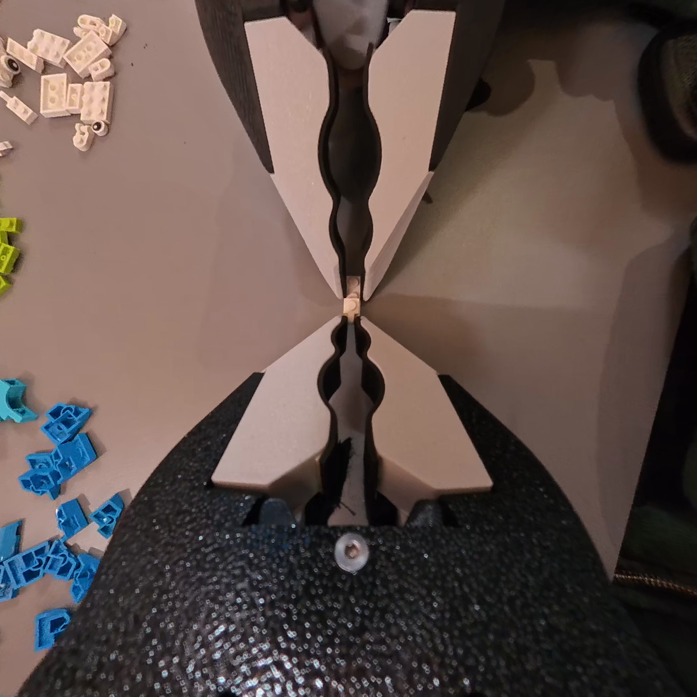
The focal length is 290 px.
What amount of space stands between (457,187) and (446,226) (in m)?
0.023

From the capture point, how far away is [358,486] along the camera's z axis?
0.494 ft

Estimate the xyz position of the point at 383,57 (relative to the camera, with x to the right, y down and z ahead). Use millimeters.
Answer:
(11, -92, 93)

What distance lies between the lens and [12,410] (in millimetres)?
157

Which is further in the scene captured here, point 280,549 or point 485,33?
point 485,33

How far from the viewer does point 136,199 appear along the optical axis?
0.171 meters

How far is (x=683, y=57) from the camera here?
139 millimetres

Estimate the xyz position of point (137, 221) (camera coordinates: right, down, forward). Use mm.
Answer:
(-122, -74, 170)

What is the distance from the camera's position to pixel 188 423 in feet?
0.520

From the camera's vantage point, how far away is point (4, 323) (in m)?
0.170

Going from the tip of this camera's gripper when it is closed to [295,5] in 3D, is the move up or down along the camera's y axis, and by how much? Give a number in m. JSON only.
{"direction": "up", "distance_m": 0.089}

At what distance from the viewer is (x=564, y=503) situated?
0.061 m

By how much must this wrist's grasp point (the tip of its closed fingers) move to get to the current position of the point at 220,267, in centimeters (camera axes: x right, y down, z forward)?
(-7.2, -3.0, 1.2)

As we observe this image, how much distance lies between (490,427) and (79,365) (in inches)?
8.23

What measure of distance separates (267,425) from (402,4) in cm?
13.3

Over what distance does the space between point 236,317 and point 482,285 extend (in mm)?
134

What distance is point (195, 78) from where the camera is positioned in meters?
0.174

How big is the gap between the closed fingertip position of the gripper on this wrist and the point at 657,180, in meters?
0.177

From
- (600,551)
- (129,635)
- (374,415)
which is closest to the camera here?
(129,635)

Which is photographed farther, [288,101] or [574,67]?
[574,67]

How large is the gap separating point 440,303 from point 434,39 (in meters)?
0.099

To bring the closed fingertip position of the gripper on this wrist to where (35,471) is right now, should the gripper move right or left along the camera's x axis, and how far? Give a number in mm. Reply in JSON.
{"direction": "left", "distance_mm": 168}

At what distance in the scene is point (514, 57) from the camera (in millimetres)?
163

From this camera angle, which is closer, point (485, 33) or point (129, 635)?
point (129, 635)

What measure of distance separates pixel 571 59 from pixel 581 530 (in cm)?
23.3

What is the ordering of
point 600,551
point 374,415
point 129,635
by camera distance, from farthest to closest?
point 600,551, point 374,415, point 129,635

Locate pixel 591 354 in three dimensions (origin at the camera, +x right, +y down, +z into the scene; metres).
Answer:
(0.123, 0.003, 0.148)
